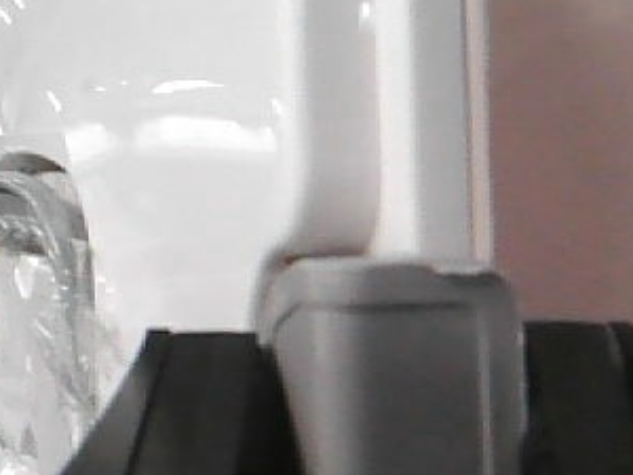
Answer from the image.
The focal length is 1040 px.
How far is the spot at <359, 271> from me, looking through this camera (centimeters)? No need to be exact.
about 10 cm
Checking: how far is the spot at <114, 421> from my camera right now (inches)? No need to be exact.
about 4 in
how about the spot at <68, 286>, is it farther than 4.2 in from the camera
yes
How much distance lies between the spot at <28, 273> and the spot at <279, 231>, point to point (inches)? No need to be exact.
about 4 in
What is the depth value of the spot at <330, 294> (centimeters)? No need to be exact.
about 10 cm
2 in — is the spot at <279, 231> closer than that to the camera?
no
